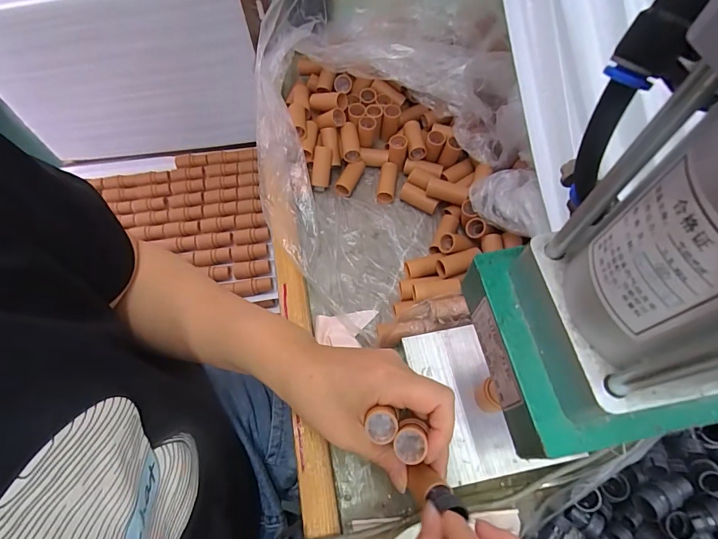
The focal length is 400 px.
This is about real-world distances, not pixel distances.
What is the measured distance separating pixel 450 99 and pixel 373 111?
9.9 cm

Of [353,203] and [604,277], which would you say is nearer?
[604,277]

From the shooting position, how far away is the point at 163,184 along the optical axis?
0.71m

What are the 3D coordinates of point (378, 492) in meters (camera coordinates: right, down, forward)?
(0.017, 0.195, 0.351)

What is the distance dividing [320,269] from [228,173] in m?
0.38

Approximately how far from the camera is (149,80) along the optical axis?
0.69 m

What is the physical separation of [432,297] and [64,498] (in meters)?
0.29

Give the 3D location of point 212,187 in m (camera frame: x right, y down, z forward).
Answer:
(-0.260, -0.146, 0.710)

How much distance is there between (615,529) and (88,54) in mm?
917

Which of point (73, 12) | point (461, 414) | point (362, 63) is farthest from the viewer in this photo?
point (73, 12)

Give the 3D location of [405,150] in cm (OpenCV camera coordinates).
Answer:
(5.4, -13.9, 46.9)

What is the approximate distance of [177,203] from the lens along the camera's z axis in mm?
690

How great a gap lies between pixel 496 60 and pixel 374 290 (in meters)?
0.27

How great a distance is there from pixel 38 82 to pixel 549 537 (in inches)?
38.20

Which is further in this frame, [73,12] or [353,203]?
[73,12]

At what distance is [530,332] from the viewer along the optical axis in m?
0.18

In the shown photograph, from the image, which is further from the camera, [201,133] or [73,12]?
[201,133]

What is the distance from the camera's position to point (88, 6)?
611mm

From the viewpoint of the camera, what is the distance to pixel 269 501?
0.40 metres

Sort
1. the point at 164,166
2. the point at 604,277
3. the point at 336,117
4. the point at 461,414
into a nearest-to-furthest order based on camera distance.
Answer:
the point at 604,277
the point at 461,414
the point at 336,117
the point at 164,166

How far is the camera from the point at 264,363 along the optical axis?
0.29 meters

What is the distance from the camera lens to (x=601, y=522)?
1.037 feet

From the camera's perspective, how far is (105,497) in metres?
0.20
